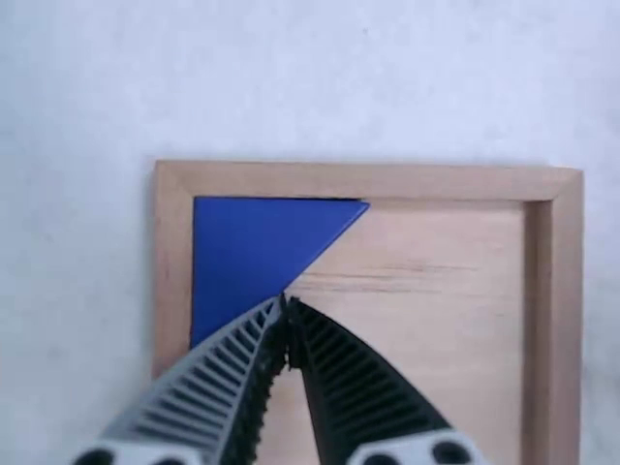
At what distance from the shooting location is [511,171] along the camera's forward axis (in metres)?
0.127

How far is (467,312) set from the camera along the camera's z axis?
134 mm

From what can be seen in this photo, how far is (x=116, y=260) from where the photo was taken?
123 millimetres

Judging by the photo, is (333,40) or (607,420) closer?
(333,40)

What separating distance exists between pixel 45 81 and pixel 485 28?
0.392 ft

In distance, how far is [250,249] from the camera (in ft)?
0.410

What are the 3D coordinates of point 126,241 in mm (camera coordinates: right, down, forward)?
(-48, 4, 123)

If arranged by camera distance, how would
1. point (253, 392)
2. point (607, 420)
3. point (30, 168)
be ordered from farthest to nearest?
point (607, 420) > point (30, 168) > point (253, 392)

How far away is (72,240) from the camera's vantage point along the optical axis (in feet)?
0.400

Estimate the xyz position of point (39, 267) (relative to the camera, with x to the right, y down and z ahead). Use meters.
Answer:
(-0.072, 0.011, 0.123)

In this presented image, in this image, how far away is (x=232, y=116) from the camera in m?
0.120

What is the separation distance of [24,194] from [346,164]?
88 millimetres

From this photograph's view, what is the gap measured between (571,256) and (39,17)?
0.161m

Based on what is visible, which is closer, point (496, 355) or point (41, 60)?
point (41, 60)

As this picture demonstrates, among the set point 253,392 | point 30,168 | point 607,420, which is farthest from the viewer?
point 607,420

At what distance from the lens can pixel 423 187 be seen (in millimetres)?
126

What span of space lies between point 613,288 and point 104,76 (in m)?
0.159

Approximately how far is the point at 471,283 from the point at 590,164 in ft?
0.158

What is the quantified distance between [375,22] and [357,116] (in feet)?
0.082

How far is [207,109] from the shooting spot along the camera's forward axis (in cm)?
12.0

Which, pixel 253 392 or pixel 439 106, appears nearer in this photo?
pixel 253 392

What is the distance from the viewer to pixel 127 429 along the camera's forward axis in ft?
0.280

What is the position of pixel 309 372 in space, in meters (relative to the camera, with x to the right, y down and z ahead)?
(0.002, 0.034, 0.104)
